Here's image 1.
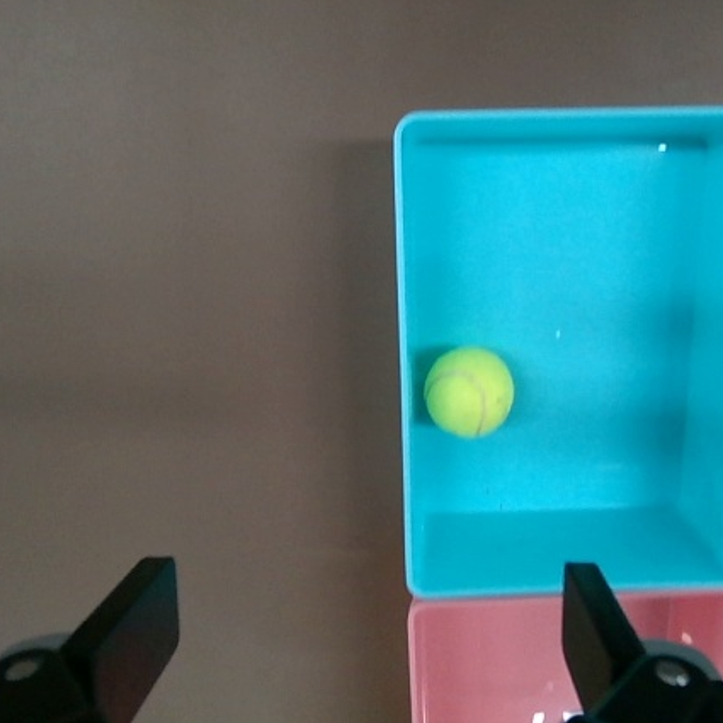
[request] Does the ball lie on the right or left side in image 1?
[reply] right
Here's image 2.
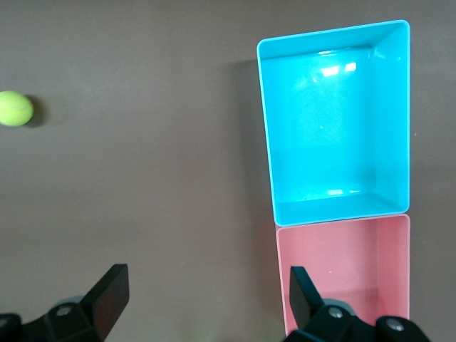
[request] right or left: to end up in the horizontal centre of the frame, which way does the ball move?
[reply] right
